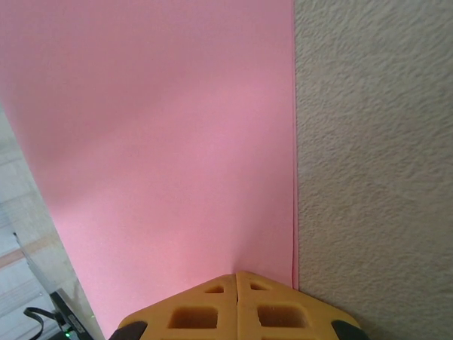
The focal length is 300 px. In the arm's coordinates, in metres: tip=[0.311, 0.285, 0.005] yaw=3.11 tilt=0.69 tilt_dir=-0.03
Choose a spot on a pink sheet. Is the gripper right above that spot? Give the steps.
Pink sheet: pixel (148, 108)
Spot straight below the gripper: (241, 286)
Gap right in the picture ≈ -0.035 m
Gap up in the picture ≈ 0.052 m
Picture right, in the arm's axes = (cos(yaw), sin(yaw)) = (cos(3.11), sin(3.11)) = (-1.000, 0.032)
Picture up, in the arm's axes = (-sin(yaw), cos(yaw)) = (-0.032, -1.000)
Move = gap right × picture right + gap up × picture up = -0.035 × (-1.000, 0.032) + 0.052 × (-0.032, -1.000) = (0.033, -0.053) m
Target = tip + move = (0.311, 0.285) + (0.033, -0.053) = (0.344, 0.232) m
Length of the move = √(0.033² + (-0.053)²) = 0.062 m
Lined up (within 0.02 m)? 0.062 ≥ 0.02, so no
